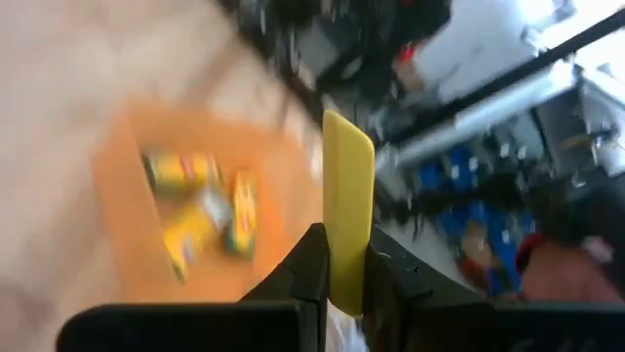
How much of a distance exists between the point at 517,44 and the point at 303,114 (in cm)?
395.8

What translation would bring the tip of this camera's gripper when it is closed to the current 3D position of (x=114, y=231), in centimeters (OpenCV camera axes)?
(-17.1, 2.3, 14.3)

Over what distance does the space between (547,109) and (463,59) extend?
115.4 cm

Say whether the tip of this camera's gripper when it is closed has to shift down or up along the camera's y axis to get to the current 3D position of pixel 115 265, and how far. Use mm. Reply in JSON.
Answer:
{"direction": "down", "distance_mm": 48}

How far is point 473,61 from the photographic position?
3732 mm

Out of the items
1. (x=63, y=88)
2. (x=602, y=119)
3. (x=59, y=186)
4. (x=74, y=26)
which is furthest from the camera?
(x=602, y=119)

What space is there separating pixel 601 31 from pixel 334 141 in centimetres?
74.2

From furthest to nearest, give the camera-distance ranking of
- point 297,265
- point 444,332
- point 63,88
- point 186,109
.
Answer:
point 186,109
point 63,88
point 297,265
point 444,332

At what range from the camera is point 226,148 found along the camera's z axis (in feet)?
1.23

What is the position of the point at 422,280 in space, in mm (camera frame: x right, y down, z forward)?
(22, 21, 65)

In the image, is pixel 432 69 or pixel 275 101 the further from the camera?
pixel 432 69

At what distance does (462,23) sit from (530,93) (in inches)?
43.51

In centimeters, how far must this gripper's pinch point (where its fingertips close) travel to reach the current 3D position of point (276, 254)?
31.7

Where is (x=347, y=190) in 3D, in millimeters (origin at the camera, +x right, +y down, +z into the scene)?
(9, 3, 87)

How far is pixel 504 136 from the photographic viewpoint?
3.89m

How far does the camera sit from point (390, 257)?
76mm

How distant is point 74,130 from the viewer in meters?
0.26

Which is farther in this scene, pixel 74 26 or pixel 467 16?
pixel 467 16

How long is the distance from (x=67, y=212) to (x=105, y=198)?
0.03m

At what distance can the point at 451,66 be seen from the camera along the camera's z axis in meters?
3.79

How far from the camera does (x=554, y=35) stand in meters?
3.41

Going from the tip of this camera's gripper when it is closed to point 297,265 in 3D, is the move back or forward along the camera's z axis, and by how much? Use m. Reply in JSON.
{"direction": "back", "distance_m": 0.037}

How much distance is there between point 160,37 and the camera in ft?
1.35

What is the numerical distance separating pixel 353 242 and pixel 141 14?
452 mm

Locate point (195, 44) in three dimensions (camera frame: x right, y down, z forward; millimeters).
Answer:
(-179, -203, 475)

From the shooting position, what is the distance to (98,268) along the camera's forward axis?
0.764 ft
